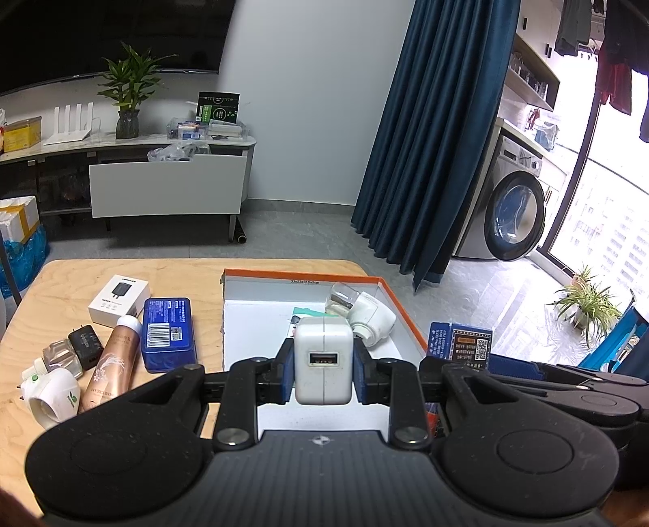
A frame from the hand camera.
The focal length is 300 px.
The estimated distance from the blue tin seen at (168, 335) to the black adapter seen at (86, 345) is 0.10 m.
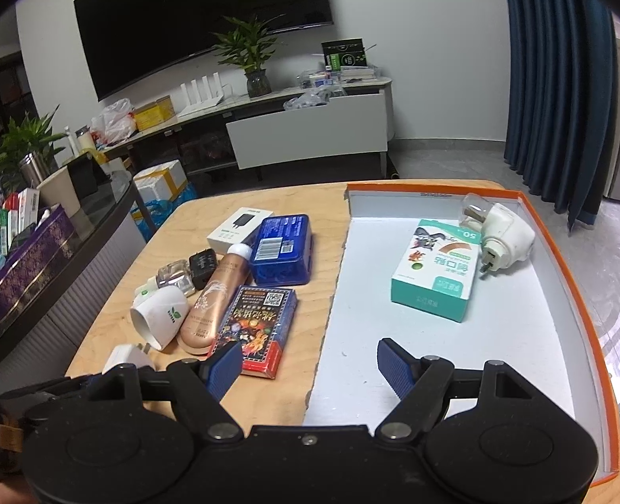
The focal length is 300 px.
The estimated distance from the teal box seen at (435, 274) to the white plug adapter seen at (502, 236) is 0.09 m.
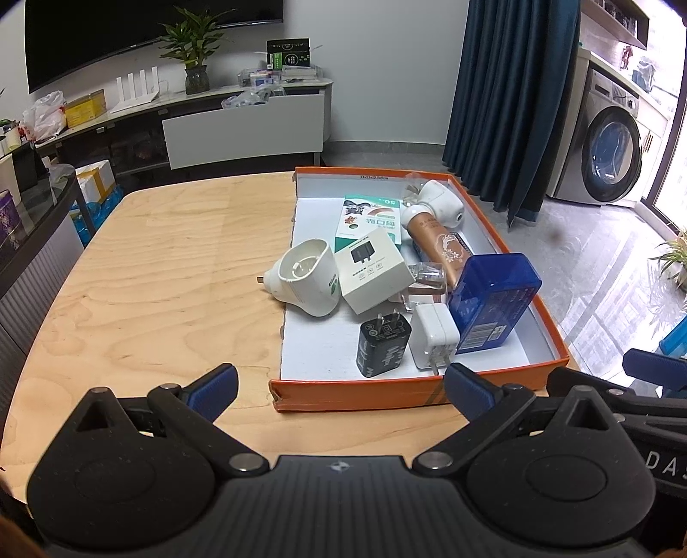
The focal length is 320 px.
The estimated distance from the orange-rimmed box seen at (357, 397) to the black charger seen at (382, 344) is 0.04 m.
